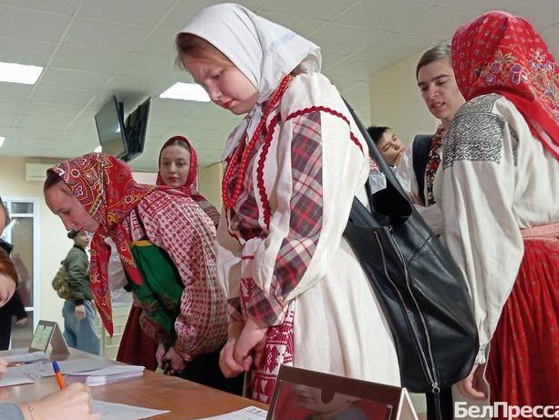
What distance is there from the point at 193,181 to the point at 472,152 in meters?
1.62

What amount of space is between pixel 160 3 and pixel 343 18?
1.35 meters

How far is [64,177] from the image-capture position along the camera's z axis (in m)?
1.84

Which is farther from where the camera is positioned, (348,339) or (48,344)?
(48,344)

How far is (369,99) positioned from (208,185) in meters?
5.78

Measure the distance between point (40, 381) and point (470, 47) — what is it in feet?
4.54

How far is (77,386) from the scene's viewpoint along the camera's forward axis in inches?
36.0

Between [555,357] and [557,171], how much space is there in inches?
15.4

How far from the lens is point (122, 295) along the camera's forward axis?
17.7ft

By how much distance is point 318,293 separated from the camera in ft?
3.43

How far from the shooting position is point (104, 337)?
206 inches

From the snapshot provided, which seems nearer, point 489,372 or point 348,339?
point 348,339

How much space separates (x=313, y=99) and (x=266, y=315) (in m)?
0.41

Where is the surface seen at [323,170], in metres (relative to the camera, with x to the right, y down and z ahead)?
(0.08, -0.07, 1.04)

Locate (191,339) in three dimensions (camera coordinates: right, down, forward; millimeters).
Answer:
(-243, 358, 1605)

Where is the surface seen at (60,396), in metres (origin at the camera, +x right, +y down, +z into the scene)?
(-0.33, 0.28, 0.88)

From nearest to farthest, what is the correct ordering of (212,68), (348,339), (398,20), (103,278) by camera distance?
(348,339)
(212,68)
(103,278)
(398,20)

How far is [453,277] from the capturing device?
110cm

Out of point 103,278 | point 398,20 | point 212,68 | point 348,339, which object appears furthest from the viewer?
point 398,20

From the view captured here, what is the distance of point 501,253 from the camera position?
117 centimetres

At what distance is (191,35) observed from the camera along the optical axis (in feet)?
3.96

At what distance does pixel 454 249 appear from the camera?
1.20 metres
